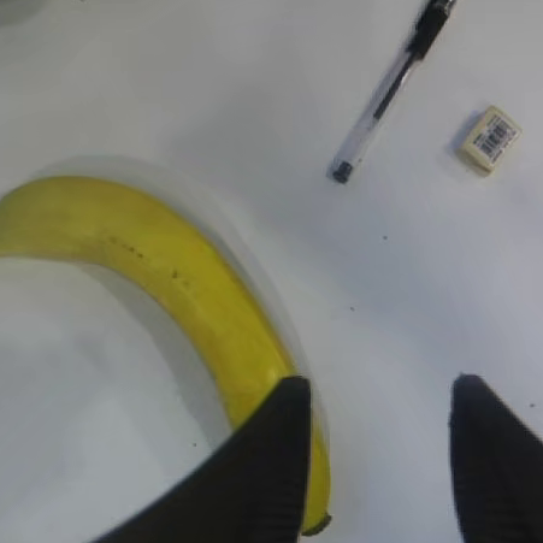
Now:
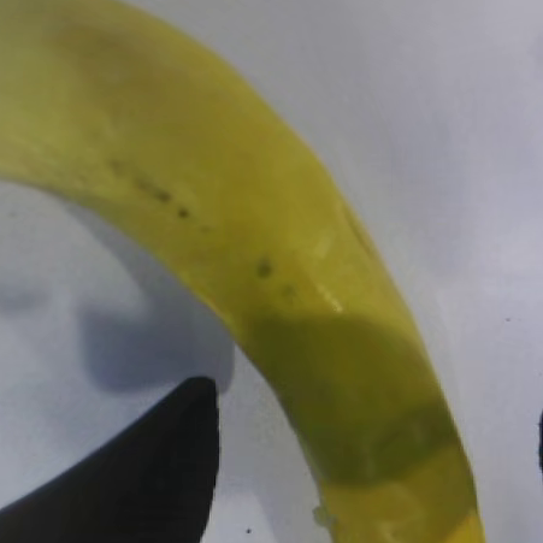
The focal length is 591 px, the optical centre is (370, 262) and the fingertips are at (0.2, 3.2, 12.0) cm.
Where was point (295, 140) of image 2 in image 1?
[187, 225]
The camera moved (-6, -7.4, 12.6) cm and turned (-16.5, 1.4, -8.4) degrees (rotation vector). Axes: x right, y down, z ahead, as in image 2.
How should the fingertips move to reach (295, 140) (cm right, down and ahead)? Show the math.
Match in image 1: (187, 225)
Lens distortion: small
Corrected for the turn = (187, 225) rotated by (16.5, -1.4, 8.4) degrees = (179, 15)
Disparity in y = 15 − 140 = -125 px
Pixels from centre = 15 − 262 = -247 px
Depth = (focal length × move down − pixels from centre × move ahead) / disparity = (591 × (-7.4) − (-247) × 12.6) / (-125) = (-4373.4 − (-3112.2)) / (-125) = -1261.2 / (-125) = 10.1 cm
Right of the camera = (x − centre x) × depth / focal length = (295 − 370) × 10.1 / 591 = -1.3 cm
Down from the camera = (y − centre y) × depth / focal length = (140 − 262) × 10.1 / 591 = -2.1 cm
Offset = (right, down, depth) − fingertips = (-1.3, -2.1, 10.1) − (0.2, 3.2, 12.0) = (-1.5, -5.3, -1.9) cm
Between the fingers? no
